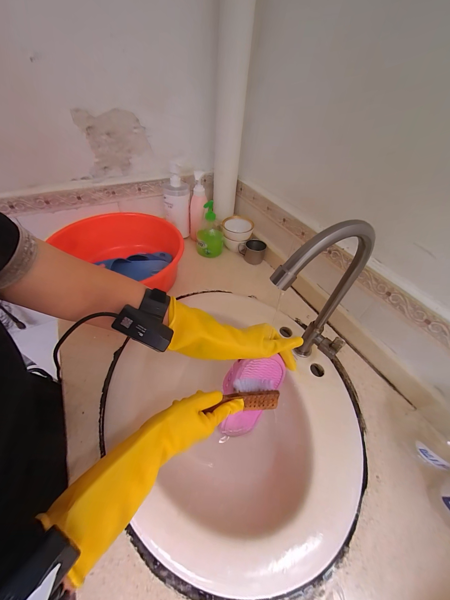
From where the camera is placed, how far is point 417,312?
0.388 metres

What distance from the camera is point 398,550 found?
29.6 centimetres

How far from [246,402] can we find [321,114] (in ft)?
2.072

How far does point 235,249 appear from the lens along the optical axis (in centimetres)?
70.9

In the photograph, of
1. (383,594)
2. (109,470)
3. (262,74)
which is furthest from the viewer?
(262,74)

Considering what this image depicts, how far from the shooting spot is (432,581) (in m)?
0.280

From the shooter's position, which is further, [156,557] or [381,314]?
[381,314]

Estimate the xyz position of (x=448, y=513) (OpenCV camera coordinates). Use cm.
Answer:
(33.4, 32.0, 32.3)

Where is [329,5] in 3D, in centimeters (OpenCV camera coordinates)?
(9.8, -27.4, 20.1)

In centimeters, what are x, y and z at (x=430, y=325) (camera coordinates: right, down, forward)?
(35.5, 4.4, 37.4)

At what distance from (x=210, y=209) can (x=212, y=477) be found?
25.02 inches

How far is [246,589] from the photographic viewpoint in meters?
0.261

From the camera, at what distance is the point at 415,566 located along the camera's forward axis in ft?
0.942

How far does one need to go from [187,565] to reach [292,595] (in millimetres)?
133

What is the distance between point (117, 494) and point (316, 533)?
27.2cm

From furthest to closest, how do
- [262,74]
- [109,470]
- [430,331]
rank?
[262,74] > [430,331] > [109,470]

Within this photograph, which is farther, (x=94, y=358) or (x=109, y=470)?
(x=94, y=358)

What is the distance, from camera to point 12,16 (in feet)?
1.378

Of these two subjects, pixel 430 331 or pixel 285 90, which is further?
pixel 285 90

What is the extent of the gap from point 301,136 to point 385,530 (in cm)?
80.8

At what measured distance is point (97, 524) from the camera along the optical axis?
203mm

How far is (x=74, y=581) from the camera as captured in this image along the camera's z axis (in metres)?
0.188

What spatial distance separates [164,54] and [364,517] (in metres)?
0.897
